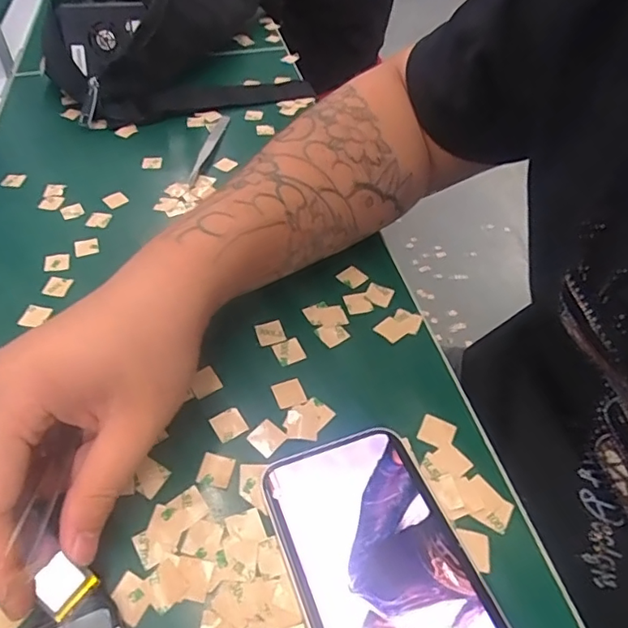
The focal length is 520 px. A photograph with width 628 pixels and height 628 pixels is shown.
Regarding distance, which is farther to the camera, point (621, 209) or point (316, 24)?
point (316, 24)

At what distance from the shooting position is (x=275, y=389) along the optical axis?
281 mm

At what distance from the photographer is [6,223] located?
1.189 feet

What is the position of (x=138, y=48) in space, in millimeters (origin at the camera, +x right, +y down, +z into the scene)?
(-154, -234, 432)

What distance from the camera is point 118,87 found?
1.498 feet

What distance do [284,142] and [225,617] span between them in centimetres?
24.0

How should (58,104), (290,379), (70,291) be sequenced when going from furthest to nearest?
(58,104), (70,291), (290,379)

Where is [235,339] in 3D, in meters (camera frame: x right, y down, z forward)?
(-0.046, 0.014, 0.302)

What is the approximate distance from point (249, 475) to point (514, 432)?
0.532 ft

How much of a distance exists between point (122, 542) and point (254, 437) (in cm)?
7.4

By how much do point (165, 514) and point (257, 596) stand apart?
5.3cm

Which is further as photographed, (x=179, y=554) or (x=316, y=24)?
(x=316, y=24)

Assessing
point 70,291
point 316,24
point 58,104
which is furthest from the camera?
point 316,24

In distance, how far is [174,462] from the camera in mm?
252

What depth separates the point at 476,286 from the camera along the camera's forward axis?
138.8cm

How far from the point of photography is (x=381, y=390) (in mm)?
287

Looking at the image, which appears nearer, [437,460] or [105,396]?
[105,396]

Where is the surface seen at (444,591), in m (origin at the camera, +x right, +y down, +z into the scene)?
(0.049, 0.107, 0.219)

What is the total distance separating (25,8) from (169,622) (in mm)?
898

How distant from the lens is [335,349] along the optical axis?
30.2 centimetres

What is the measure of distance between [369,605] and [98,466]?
11.7cm

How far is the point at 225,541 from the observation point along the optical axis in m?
0.230

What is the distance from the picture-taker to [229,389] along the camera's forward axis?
280 millimetres
